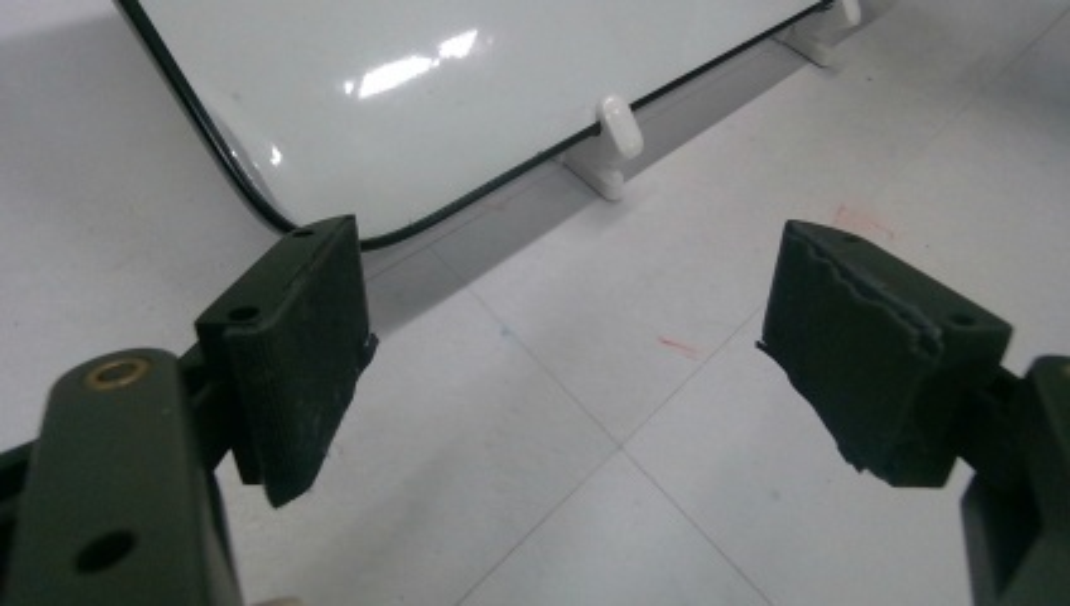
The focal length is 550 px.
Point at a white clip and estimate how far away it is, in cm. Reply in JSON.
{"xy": [596, 157], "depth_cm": 20.3}
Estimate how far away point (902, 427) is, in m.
0.076
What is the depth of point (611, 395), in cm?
17.0
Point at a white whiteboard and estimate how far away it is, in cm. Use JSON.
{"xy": [379, 102], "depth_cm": 14.9}
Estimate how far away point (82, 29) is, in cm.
22.0
